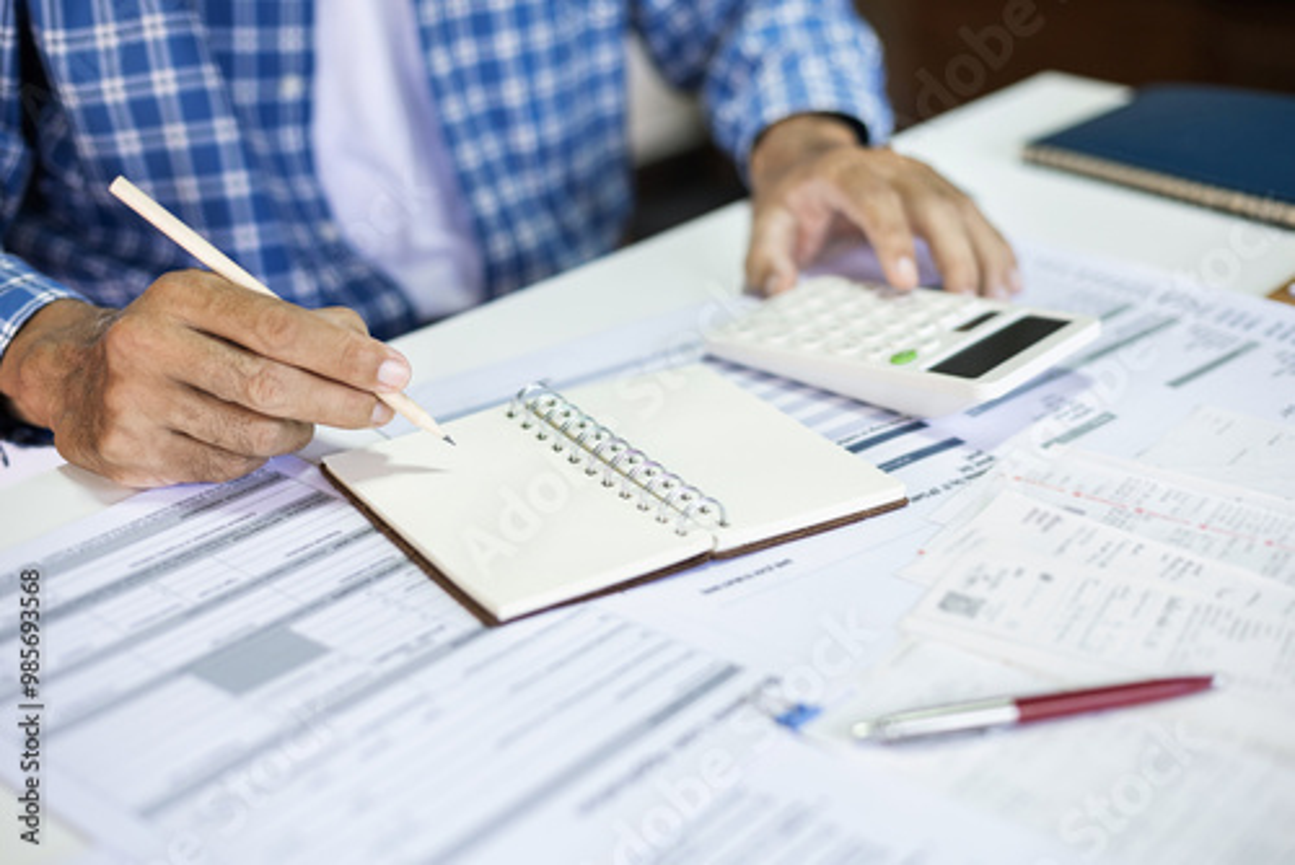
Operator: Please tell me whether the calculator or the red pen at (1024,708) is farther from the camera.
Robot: calculator
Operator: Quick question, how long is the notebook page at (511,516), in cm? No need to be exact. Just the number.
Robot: 14
